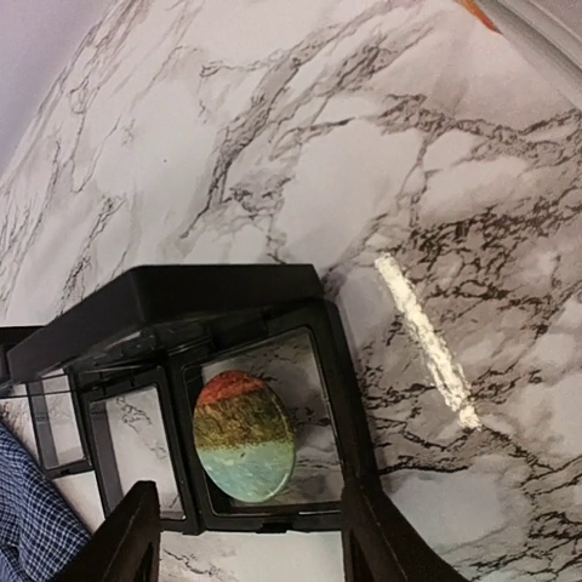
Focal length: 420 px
- fingertips to the black display box at [227, 295], forward component along the tool axis only in mm?
- about 17 mm
- To point the jaws dead-on at the black display box at [227, 295], how much should they move horizontally and vertically in the gripper frame in mm?
- left 4 mm, up 48 mm
